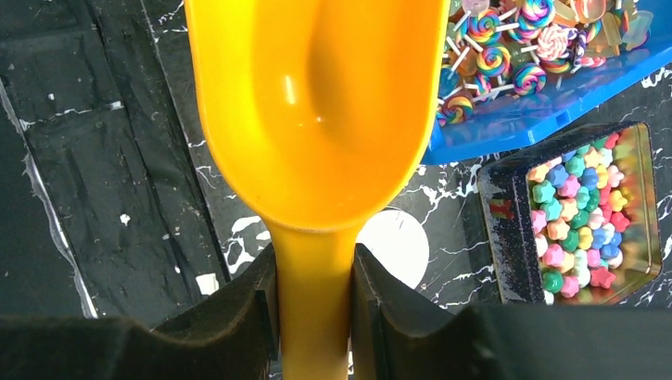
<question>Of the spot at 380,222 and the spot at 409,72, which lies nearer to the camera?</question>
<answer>the spot at 409,72</answer>
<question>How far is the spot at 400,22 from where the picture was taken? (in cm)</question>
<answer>around 10.3 cm</answer>
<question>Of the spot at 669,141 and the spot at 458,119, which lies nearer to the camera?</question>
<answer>the spot at 458,119</answer>
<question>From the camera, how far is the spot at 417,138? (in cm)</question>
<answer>around 10.4 cm</answer>
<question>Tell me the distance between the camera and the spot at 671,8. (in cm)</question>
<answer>around 32.6 cm</answer>
